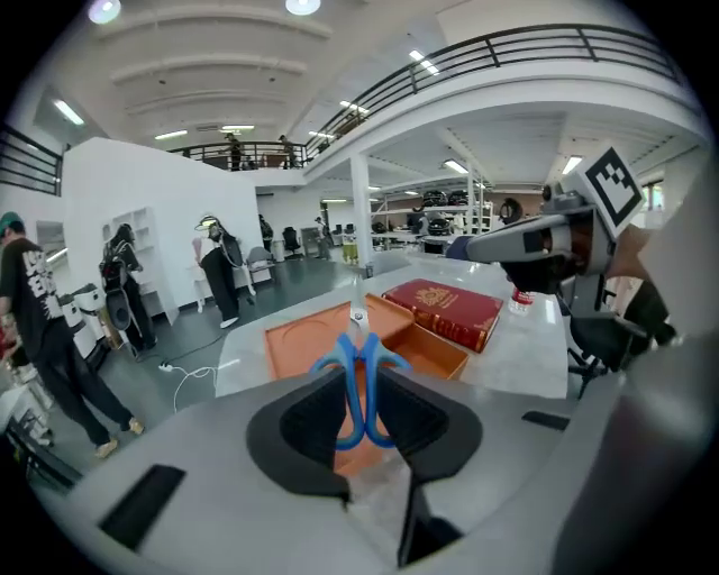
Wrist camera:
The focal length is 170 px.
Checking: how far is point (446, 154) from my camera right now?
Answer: Point (446, 154) sits about 3.04 metres away.
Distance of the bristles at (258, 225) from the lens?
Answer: I can't see the bristles here.
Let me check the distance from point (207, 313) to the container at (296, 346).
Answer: About 2.86 metres apart.
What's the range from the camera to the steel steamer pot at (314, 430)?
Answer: This image doesn't seem to have a steel steamer pot in it.
